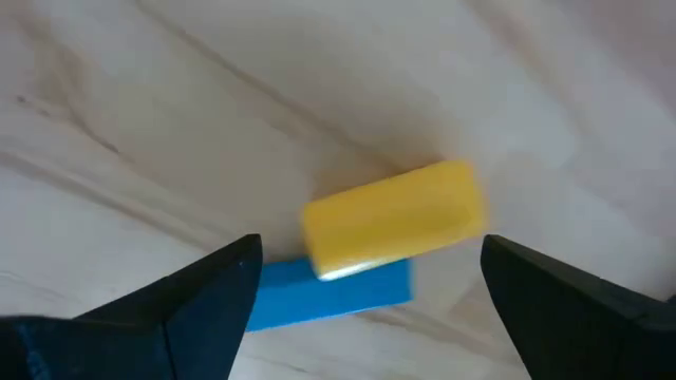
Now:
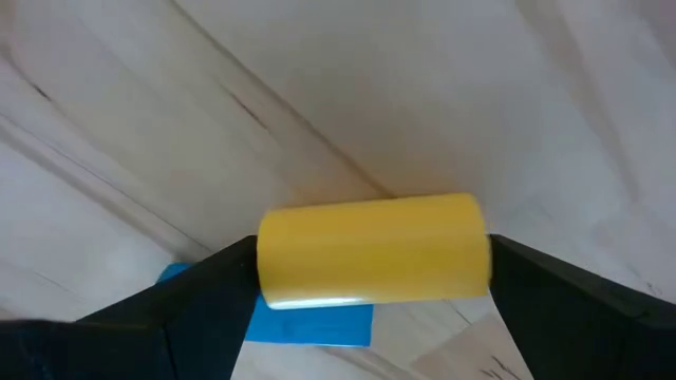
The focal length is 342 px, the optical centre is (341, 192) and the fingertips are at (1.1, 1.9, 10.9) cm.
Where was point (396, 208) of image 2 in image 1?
[405, 183]
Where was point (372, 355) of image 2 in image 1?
[414, 313]
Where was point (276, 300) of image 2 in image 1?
[325, 273]
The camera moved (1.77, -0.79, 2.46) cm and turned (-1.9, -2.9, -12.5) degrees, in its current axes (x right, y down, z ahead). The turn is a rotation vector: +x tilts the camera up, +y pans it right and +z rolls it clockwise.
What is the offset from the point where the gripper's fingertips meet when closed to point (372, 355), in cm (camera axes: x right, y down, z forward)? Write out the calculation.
Match in image 1: (414, 313)
Lens distortion: small
Without the rotation = (414, 313) rotated by (1.9, 2.9, 12.5) degrees = (404, 316)
Disparity in y = 316 - 355 = -39 px
Pixels from centre = 316 - 192 = 124 px
Depth = (focal length * move down - pixels from centre * move ahead) / disparity = (342 * (-0.79) - 124 * 2.46) / (-39) = (-270.18 - 305.04) / (-39) = -575.22 / (-39) = 14.7 cm
Right of the camera = (x - centre x) * depth / focal length = (372 - 341) * 14.7 / 342 = 1.3 cm
Down from the camera = (y - centre y) * depth / focal length = (355 - 192) * 14.7 / 342 = 7.0 cm
Offset = (right, down, depth) - fingertips = (1.3, 7.0, 14.7) - (1.1, 1.9, 10.9) = (0.2, 5.1, 3.8) cm
Would the fingertips close on that exact spot? no
